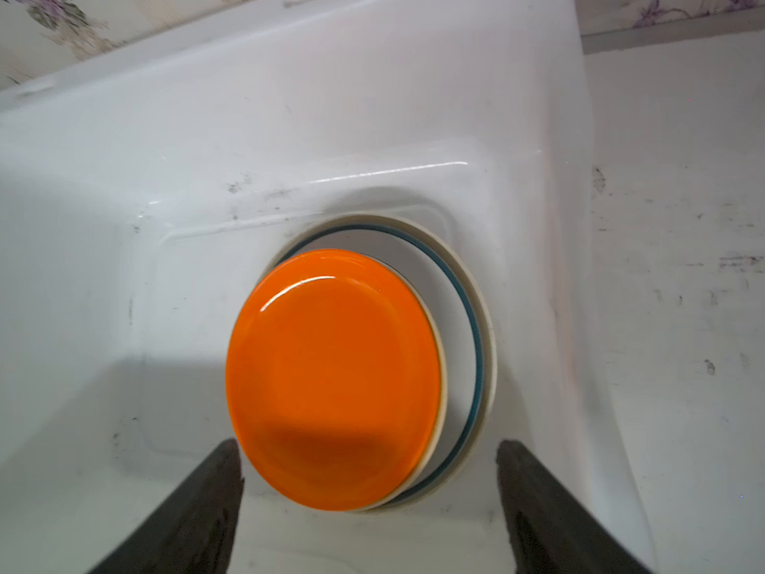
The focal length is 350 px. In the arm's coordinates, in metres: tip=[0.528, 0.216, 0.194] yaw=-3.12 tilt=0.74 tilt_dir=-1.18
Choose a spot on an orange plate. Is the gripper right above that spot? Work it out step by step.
Orange plate: pixel (335, 374)
Spot straight below the gripper: (427, 395)
Gap right in the image ≈ -0.062 m
Gap up in the image ≈ 0.007 m
Image right, in the arm's axes = (cos(yaw), sin(yaw)) = (cos(-3.12), sin(-3.12)) = (-1.000, -0.022)
Image up, in the arm's axes = (-sin(yaw), cos(yaw)) = (0.022, -1.000)
Move = gap right * image right + gap up * image up = -0.062 * (-1.000, -0.022) + 0.007 * (0.022, -1.000) = (0.062, -0.006) m
Target = tip + move = (0.528, 0.216) + (0.062, -0.006) = (0.590, 0.210) m
Length of the move = sqrt(0.062^2 + (-0.006)^2) = 0.062 m
Lined up (within 0.02 m)? 0.062 >= 0.02, so no
